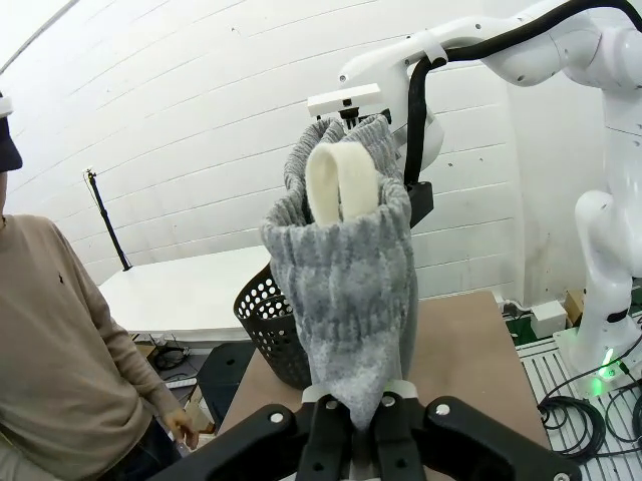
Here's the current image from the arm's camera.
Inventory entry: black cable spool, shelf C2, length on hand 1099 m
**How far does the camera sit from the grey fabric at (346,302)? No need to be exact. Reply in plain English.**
By my estimate, the grey fabric at (346,302) is 91 mm from the camera.

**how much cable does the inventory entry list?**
1099 m

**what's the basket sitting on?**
the brown tabletop

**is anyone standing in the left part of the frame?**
Yes, someone in a tan long-sleeved top is at the left edge.

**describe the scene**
A black gripper is in the foreground with a grey ribbed knit item that has a cream band at its top. Behind it are a brown tabletop, a black basket with holes and a white robot arm on the right. A person in a tan top is on the left, in front of a white brick wall.

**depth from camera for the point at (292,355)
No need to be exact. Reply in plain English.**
From the lens, the point at (292,355) is about 641 mm away.

